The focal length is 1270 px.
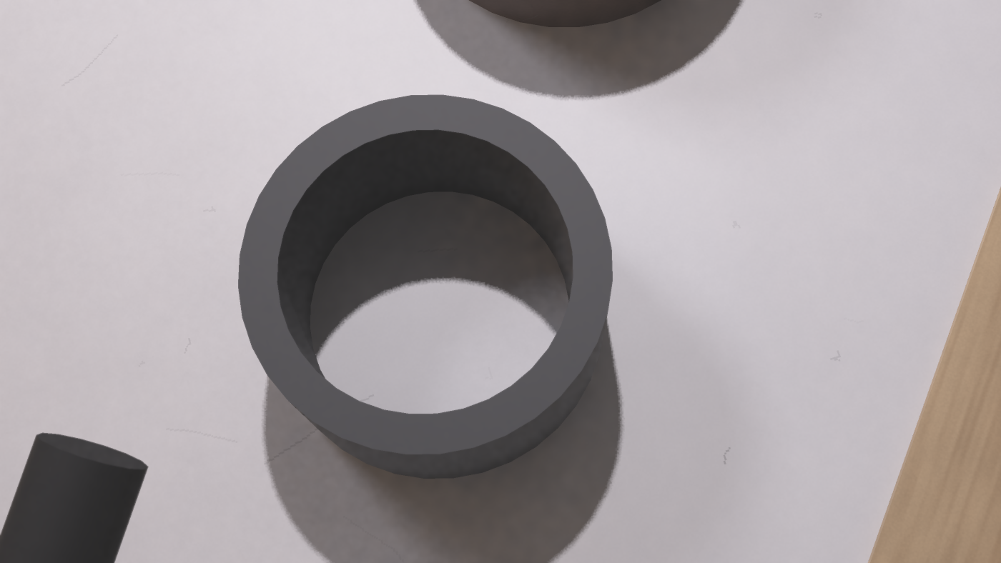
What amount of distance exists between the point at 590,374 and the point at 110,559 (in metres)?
0.150

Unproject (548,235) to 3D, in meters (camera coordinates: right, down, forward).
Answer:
(0.014, -0.013, 0.366)

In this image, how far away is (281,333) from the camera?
0.323 metres

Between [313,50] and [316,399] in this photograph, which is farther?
[313,50]

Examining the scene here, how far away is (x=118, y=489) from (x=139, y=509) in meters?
0.125

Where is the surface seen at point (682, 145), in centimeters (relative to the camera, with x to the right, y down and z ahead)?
(5.5, -4.1, 38.4)

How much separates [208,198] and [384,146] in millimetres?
71

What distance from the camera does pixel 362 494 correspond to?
359 millimetres

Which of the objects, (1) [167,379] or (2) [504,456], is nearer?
(2) [504,456]

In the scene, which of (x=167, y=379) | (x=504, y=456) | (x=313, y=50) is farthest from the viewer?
(x=313, y=50)

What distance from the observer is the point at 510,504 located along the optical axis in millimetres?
357

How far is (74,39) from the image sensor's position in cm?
40.0

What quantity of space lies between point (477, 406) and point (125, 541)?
0.379 feet

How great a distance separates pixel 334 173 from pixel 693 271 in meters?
0.109

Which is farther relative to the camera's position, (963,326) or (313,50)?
(313,50)

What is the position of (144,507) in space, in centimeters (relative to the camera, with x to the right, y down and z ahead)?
(-10.1, 6.4, 36.0)

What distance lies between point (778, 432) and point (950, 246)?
76mm

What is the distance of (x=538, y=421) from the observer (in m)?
0.323

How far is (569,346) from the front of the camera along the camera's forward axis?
1.047 feet

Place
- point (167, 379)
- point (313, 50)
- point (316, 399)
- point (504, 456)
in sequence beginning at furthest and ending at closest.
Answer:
point (313, 50)
point (167, 379)
point (504, 456)
point (316, 399)

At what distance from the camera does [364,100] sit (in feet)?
1.285

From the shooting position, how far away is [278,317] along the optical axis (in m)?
0.324

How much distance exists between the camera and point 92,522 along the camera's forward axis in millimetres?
239
